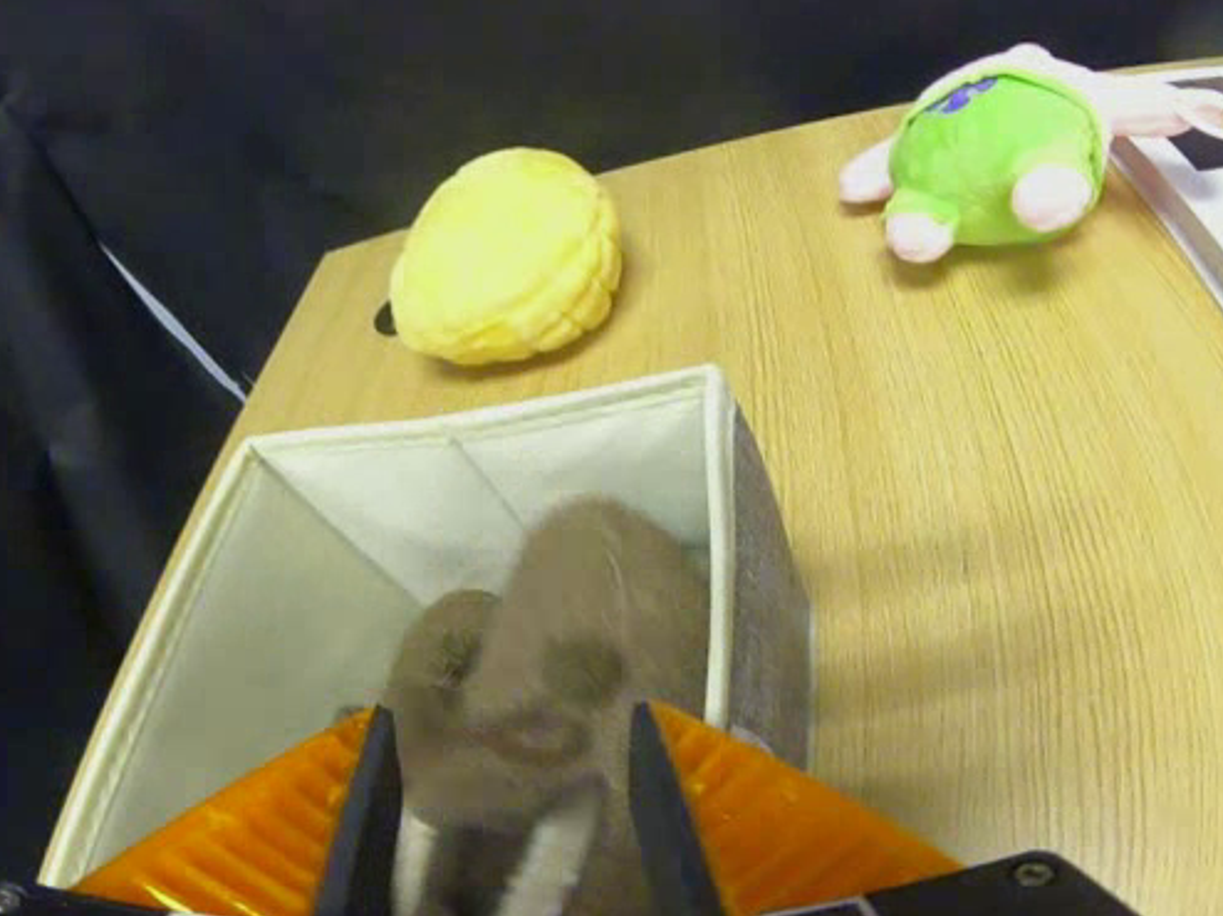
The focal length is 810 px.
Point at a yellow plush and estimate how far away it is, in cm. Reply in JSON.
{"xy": [508, 256], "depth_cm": 47.2}
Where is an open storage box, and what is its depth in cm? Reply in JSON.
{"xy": [285, 550], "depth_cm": 30.9}
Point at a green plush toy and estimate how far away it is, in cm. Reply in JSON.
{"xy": [998, 157], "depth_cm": 34.1}
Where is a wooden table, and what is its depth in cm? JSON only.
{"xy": [1127, 575], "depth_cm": 26.1}
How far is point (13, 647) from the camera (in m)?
0.76
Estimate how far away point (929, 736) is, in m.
0.26
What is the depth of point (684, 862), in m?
0.09
